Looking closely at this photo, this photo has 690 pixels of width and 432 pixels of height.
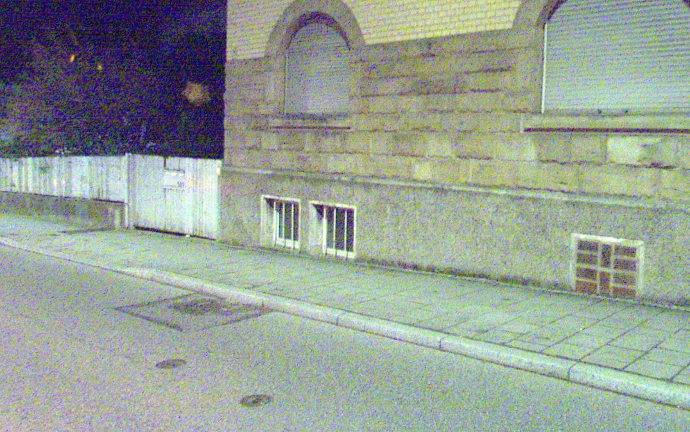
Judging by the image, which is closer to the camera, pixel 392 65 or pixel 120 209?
pixel 392 65

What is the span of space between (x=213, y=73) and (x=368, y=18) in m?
15.8

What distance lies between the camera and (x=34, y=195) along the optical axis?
58.3 feet

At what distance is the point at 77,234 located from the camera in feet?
44.3

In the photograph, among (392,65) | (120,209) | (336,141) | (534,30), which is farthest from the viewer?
(120,209)

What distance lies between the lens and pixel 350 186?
348 inches

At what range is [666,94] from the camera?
5.91 meters

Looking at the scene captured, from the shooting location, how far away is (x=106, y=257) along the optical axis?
10.5 metres

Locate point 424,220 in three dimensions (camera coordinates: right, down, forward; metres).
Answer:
(0.99, 0.06, 7.90)

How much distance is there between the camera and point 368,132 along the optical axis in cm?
864

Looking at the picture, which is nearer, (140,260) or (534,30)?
(534,30)

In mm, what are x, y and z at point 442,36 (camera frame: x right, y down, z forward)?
(1194, -2122, 7599)

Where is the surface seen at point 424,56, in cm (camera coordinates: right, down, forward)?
(99, -193, 781)

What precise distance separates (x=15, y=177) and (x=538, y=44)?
16.5 m

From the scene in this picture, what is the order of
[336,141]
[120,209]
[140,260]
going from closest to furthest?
[336,141] → [140,260] → [120,209]

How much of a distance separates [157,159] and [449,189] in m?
7.34

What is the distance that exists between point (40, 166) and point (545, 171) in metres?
14.5

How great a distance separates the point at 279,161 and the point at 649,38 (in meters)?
5.78

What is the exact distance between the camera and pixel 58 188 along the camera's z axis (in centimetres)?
1649

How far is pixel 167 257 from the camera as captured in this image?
400 inches

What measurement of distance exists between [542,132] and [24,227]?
1267 centimetres

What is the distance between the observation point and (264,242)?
10.4 meters

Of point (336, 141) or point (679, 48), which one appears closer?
point (679, 48)
